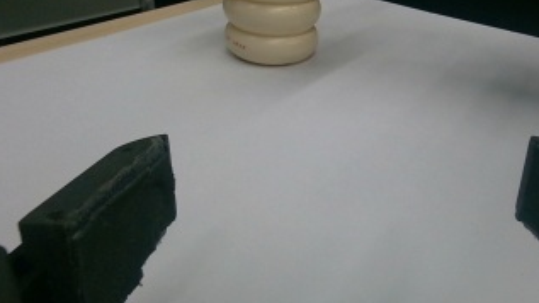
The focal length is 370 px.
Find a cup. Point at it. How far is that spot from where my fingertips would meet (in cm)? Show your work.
Where the fingertips would meet: at (344, 150), depth ~ 11.4 cm
Cup: at (271, 2), depth ~ 35.0 cm
Forward = object depth - fingertip depth = 35.0 - 11.4 = 23.6 cm
Right of the fingertips ~ -4.9 cm
Down from the fingertips ~ -12.5 cm
Distance = sqrt(forward**2 + right**2 + down**2) = sqrt(23.6**2 + (-4.9)**2 + (-12.5)**2) = 27.2 cm
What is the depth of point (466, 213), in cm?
24.0
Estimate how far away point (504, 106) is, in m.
0.362
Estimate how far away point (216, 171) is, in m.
0.253
